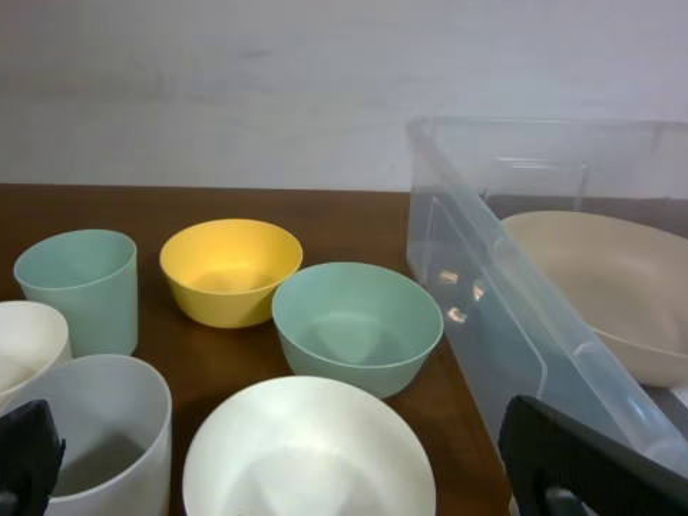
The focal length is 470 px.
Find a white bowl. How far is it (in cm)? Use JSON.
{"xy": [304, 450], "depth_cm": 27.4}
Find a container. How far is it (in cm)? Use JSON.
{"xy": [648, 172], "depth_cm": 45.1}
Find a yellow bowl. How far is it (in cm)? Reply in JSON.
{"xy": [231, 257], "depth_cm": 44.7}
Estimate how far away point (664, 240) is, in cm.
41.0
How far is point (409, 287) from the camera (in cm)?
36.0
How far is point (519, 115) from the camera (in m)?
0.570
